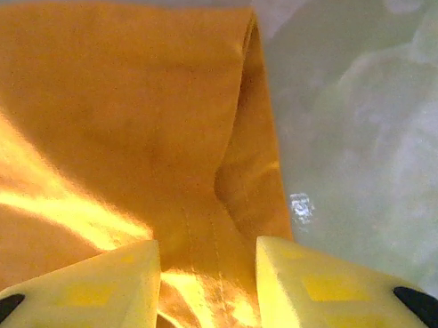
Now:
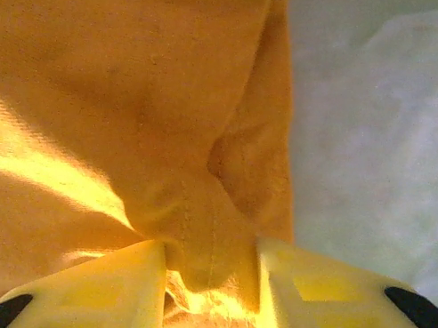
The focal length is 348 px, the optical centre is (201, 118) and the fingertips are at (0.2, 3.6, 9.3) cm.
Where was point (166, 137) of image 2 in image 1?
[174, 173]
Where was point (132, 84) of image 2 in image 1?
[144, 133]
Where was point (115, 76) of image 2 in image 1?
[130, 129]
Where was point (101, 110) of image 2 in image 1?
[121, 157]
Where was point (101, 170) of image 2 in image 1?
[126, 205]
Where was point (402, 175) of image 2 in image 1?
[392, 189]
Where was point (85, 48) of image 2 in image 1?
[106, 109]
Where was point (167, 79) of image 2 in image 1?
[171, 126]
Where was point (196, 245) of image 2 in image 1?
[203, 265]
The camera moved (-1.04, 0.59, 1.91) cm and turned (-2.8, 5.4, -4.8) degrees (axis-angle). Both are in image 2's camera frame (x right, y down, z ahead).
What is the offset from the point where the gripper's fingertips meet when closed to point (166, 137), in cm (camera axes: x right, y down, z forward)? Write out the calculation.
In image 1: (174, 173)
Lens distortion: small
Without the rotation = (174, 173) rotated by (2.8, -5.4, 4.8) degrees = (137, 152)
Disparity in x = 137 - 166 = -29 px
Pixels from centre = 137 - 201 = -64 px
Depth = (focal length · move right - pixels from centre · move ahead) / disparity = (348 · (-1.04) - (-64) · 1.91) / (-29) = (-361.92 - (-122.24)) / (-29) = -239.68 / (-29) = 8.3 cm
Right of the camera = (x - centre x) · depth / focal length = (166 - 201) · 8.3 / 348 = -0.8 cm
Down from the camera = (y - centre y) · depth / focal length = (137 - 118) · 8.3 / 348 = 0.5 cm
Offset = (right, down, depth) - fingertips = (-0.8, 0.5, 8.3) - (0.2, 3.6, 9.3) = (-1.0, -3.1, -1.0) cm
Between the fingers? no
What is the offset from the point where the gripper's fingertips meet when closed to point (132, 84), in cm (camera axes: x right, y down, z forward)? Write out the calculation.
In image 1: (144, 133)
Lens distortion: small
Without the rotation = (144, 133) rotated by (2.8, -5.4, 4.8) degrees = (109, 110)
Disparity in y = 110 - 84 = 26 px
Pixels from centre = 110 - 118 = -8 px
Depth = (focal length · move down - pixels from centre · move ahead) / disparity = (348 · 0.59 - (-8) · 1.91) / 26 = (205.32 - (-15.28)) / 26 = 220.6 / 26 = 8.5 cm
Right of the camera = (x - centre x) · depth / focal length = (132 - 201) · 8.5 / 348 = -1.7 cm
Down from the camera = (y - centre y) · depth / focal length = (84 - 118) · 8.5 / 348 = -0.8 cm
Offset = (right, down, depth) - fingertips = (-1.7, -0.8, 8.5) - (0.2, 3.6, 9.3) = (-1.9, -4.4, -0.8) cm
Between the fingers? no
